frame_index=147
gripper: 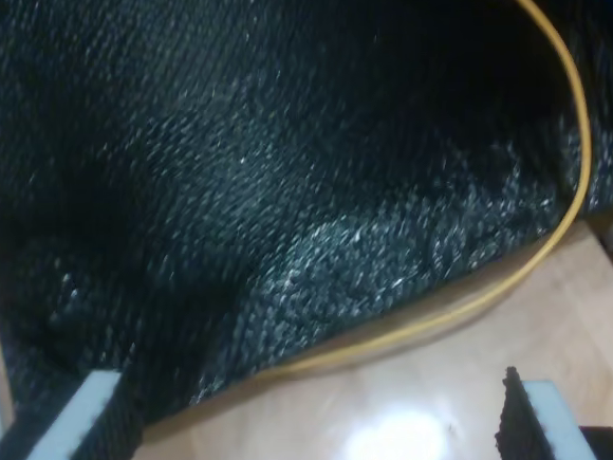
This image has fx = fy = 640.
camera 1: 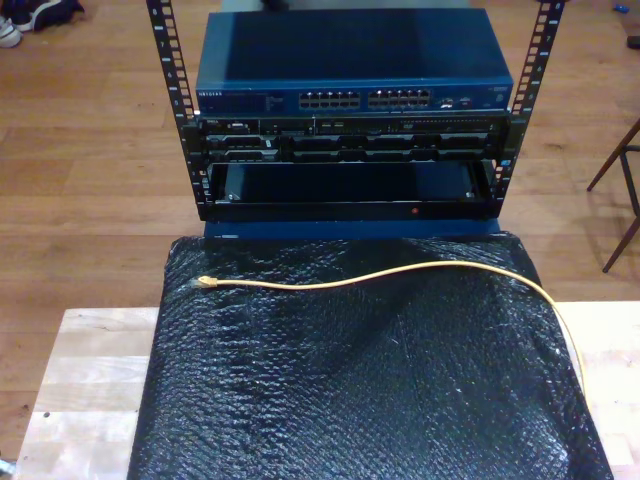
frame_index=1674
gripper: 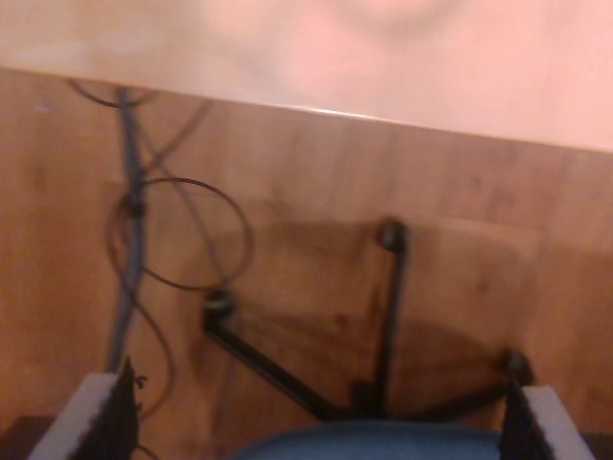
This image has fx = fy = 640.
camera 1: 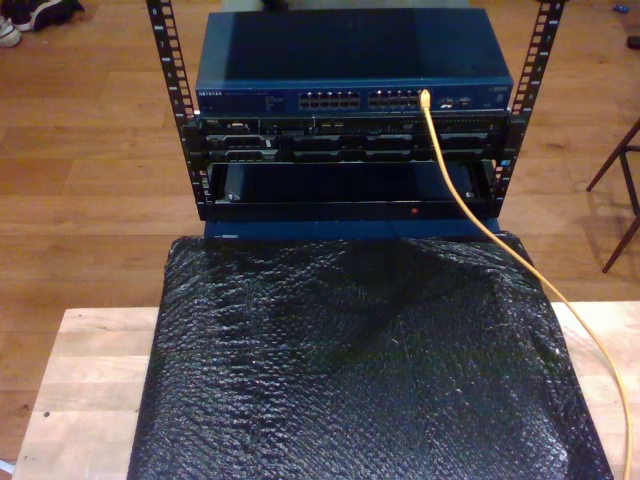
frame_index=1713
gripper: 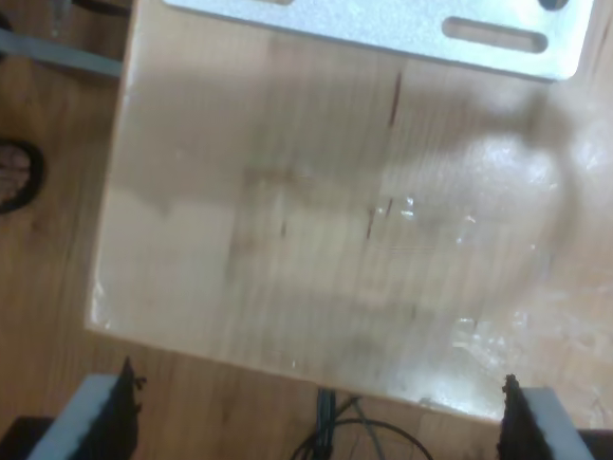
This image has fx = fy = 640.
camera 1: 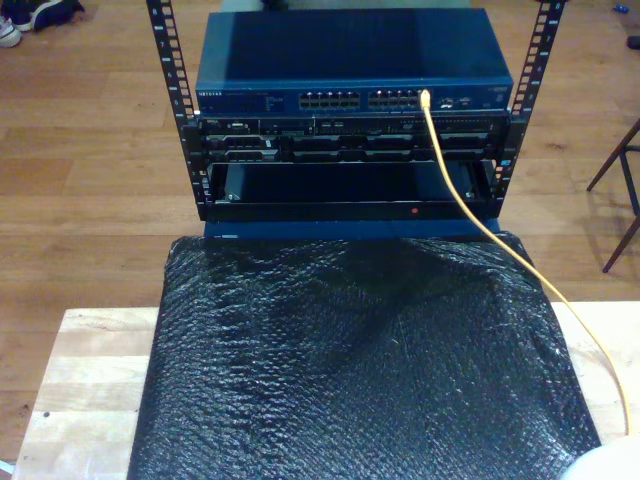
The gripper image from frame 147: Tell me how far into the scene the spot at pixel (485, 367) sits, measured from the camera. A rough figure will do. around 41 centimeters
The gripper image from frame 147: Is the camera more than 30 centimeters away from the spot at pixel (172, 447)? yes
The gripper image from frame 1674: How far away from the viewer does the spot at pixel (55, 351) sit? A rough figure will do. around 100 centimeters
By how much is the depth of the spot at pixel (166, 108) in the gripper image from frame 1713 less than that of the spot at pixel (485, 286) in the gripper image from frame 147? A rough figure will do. 22 centimeters
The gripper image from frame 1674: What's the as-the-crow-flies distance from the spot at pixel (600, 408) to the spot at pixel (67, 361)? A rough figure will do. around 87 centimeters
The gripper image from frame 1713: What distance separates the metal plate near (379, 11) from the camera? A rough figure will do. around 19 centimeters
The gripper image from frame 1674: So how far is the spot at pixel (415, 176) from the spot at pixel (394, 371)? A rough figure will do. around 34 centimeters
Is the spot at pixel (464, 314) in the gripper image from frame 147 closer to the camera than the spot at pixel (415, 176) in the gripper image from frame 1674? yes
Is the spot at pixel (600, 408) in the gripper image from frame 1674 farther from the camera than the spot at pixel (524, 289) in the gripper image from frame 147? yes
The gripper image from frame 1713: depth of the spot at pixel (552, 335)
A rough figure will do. around 21 centimeters
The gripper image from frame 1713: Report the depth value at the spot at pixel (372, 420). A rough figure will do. around 99 centimeters
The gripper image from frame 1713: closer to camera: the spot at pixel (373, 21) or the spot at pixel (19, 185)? the spot at pixel (373, 21)
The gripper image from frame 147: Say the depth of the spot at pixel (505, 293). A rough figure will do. around 42 centimeters
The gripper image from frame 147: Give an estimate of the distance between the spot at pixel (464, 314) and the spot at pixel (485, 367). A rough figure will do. around 4 centimeters
